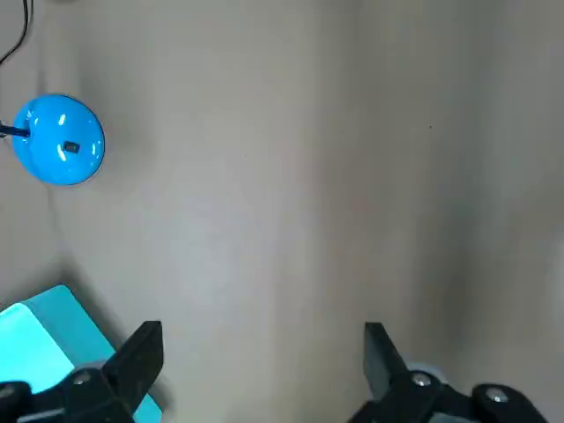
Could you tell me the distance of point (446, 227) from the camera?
58.0cm

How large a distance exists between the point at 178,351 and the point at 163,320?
64mm

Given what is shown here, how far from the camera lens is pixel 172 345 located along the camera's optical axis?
0.613 meters

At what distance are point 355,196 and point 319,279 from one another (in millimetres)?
157

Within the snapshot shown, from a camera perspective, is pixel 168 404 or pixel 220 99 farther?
pixel 168 404

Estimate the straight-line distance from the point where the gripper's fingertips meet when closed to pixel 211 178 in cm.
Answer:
43.6

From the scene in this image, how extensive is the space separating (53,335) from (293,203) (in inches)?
16.46

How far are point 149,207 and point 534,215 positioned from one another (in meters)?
0.652

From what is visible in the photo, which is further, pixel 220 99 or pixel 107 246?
pixel 107 246

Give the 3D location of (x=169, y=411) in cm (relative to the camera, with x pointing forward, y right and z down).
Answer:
(63.6, -21.4, 36.6)

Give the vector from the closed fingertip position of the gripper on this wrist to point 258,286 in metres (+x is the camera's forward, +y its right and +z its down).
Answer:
(0.439, -0.035, 0.072)

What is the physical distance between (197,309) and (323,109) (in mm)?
402

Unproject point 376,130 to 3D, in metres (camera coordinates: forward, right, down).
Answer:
(0.552, 0.151, -0.138)

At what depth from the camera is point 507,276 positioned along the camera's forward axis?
59.5 centimetres

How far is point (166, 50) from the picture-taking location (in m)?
0.529

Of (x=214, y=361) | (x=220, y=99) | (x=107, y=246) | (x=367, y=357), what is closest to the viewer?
(x=367, y=357)

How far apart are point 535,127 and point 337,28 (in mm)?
359

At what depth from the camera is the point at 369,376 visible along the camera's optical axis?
0.428 feet

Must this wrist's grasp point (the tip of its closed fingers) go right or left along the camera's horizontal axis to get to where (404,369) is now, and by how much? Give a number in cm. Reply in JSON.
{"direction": "right", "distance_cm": 4.6}

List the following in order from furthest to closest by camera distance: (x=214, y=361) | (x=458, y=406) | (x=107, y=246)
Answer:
(x=214, y=361) → (x=107, y=246) → (x=458, y=406)

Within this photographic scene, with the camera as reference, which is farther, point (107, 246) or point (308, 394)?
point (308, 394)

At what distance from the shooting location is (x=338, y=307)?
0.602 metres

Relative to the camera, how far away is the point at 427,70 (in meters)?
0.537

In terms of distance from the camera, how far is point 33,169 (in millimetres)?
538

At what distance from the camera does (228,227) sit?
22.73 inches

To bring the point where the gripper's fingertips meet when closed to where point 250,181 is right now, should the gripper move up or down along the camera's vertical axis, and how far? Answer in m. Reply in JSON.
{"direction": "up", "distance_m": 0.107}

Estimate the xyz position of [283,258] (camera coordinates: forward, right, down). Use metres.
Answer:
(0.587, 0.000, 0.072)
